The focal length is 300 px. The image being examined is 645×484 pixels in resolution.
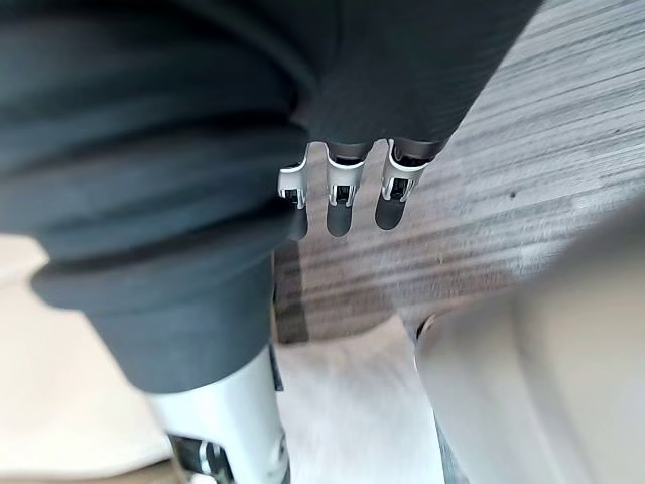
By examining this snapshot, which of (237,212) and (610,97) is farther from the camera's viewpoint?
(610,97)

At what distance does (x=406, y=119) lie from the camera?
0.08 m

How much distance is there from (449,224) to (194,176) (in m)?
0.56

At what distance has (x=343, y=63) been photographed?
0.198 feet

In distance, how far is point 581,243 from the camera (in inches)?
5.27

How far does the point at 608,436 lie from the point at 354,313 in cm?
45.3

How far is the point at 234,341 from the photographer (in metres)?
0.06

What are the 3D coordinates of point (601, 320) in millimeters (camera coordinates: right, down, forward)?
(110, 25, 117)

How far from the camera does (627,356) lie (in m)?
0.11

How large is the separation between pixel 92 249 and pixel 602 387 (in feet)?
0.56

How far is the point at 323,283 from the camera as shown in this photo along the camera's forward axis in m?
0.60

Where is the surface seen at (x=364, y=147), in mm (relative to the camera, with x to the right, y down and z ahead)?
(22, -48, 137)

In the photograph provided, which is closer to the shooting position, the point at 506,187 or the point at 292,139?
the point at 292,139

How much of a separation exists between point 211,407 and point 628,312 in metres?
0.14

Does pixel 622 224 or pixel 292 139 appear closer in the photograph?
pixel 292 139

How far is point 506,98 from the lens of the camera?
21.97 inches

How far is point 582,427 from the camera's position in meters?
0.13

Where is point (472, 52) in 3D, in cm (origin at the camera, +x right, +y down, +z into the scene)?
(3.3, -4.2, 6.4)

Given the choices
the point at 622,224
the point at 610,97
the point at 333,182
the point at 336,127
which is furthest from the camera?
the point at 610,97

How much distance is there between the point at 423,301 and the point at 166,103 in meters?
0.54

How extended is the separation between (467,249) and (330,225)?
1.348ft

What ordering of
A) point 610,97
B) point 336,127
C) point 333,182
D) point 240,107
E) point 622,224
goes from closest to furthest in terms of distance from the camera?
point 240,107
point 336,127
point 622,224
point 333,182
point 610,97

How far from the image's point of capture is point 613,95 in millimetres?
496
